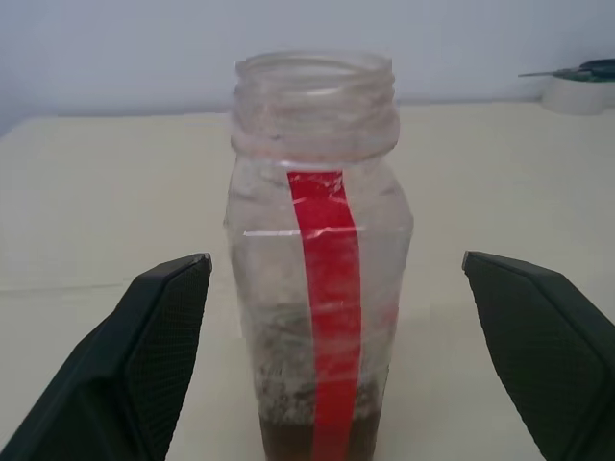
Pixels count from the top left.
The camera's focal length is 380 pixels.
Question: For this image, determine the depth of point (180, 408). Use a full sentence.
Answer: From the viewpoint of this photo, point (180, 408) is 7.4 cm away.

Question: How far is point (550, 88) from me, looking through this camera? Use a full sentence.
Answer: Point (550, 88) sits 57.3 cm from the camera.

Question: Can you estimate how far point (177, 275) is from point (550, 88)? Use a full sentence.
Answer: A straight line from point (550, 88) to point (177, 275) would be 67.9 cm long.

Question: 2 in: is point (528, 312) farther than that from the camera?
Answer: Yes.

